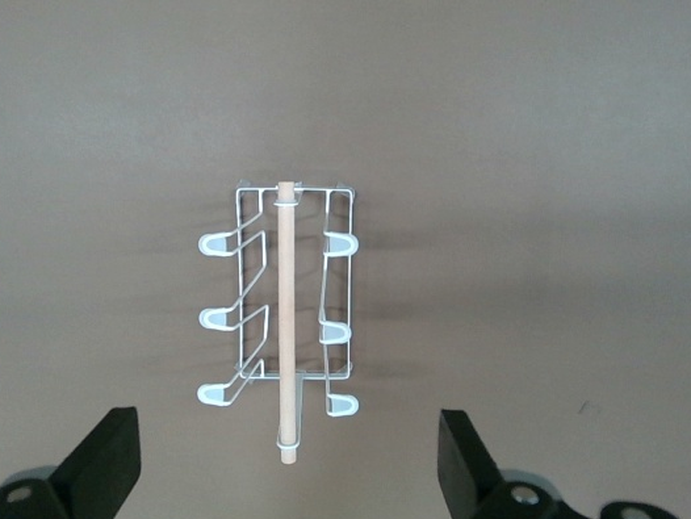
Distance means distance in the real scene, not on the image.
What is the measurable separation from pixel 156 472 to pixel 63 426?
131mm

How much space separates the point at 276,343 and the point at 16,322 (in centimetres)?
31.7

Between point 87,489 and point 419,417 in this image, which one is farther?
point 419,417

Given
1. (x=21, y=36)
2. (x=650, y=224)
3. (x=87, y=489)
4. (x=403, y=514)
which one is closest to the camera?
(x=87, y=489)

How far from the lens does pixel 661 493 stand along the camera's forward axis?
68.3cm

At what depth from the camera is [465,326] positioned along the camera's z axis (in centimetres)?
62.7

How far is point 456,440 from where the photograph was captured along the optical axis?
0.445ft

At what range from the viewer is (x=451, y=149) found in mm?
586

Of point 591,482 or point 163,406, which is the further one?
point 591,482

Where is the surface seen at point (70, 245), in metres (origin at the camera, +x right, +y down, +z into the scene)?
(-0.325, -0.017, 0.583)

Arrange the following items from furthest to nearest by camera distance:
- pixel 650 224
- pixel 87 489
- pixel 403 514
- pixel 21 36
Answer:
pixel 403 514, pixel 650 224, pixel 21 36, pixel 87 489

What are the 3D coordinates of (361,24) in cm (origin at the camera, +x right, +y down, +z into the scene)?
(1.8, -25.9, 55.5)

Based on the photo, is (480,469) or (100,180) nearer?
(480,469)

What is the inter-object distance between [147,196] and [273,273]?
17.2 centimetres

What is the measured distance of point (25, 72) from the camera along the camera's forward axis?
1.787 feet

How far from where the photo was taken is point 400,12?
21.84 inches

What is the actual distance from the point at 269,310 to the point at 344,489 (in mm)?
256

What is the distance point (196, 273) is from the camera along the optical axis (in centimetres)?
59.7

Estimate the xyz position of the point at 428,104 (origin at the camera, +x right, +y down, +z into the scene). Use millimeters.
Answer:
(94, -175, 575)

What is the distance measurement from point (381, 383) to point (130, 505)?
363 mm

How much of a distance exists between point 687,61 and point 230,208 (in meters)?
0.54

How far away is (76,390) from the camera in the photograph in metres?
0.62

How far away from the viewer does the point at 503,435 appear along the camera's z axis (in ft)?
2.15
